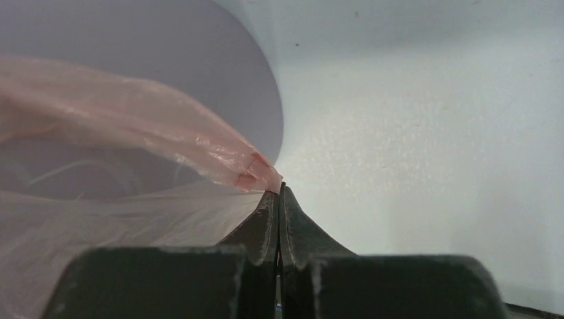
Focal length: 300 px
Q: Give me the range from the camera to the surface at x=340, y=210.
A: 25.9 cm
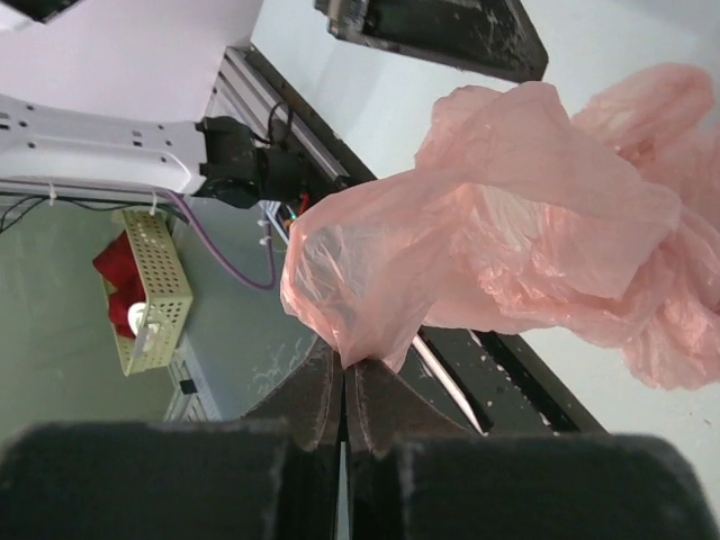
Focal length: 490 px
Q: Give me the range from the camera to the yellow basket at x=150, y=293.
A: 79.7 cm
